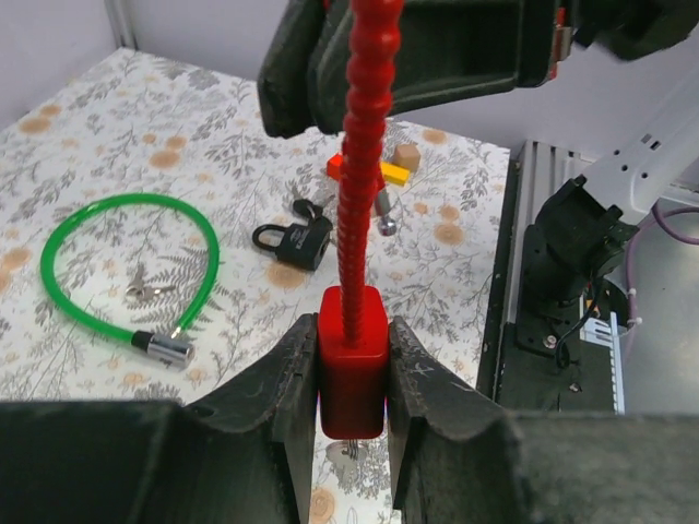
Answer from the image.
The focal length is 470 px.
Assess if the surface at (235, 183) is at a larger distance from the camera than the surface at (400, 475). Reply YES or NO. YES
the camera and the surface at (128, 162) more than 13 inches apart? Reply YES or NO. YES
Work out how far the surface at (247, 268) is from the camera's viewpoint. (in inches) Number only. 21.6
